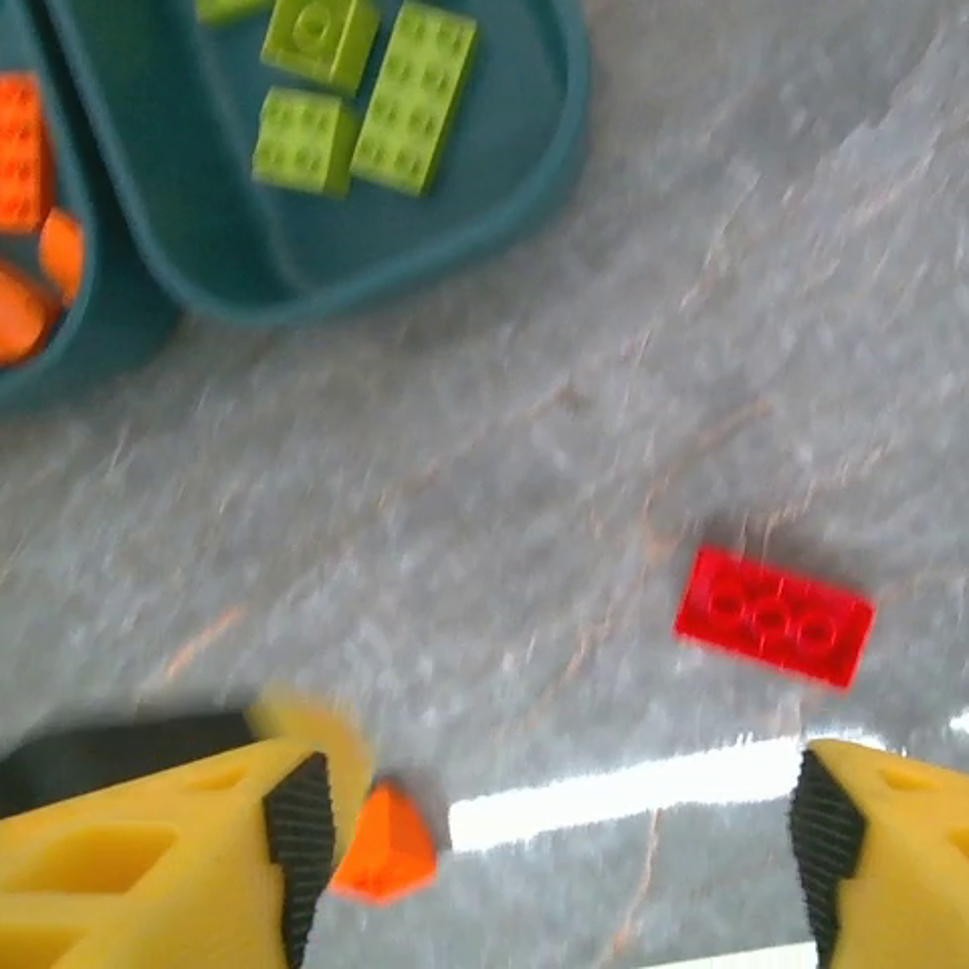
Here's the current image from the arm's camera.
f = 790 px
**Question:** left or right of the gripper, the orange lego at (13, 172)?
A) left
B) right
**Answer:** A)

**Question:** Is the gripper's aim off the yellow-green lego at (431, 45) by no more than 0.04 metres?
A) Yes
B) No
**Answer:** B)

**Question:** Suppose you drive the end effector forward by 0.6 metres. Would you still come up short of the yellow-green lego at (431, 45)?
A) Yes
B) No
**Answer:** B)

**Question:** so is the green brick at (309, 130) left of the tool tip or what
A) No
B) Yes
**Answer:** B)

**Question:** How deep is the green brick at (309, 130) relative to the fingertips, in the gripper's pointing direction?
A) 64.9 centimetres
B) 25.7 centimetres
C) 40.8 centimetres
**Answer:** B)

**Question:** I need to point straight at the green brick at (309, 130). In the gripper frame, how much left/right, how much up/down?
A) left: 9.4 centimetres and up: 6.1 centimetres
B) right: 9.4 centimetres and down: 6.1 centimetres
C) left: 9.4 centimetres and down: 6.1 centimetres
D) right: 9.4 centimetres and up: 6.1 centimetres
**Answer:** A)

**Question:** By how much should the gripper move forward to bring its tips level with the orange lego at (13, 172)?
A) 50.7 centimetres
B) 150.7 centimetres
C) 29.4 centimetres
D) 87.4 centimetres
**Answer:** C)

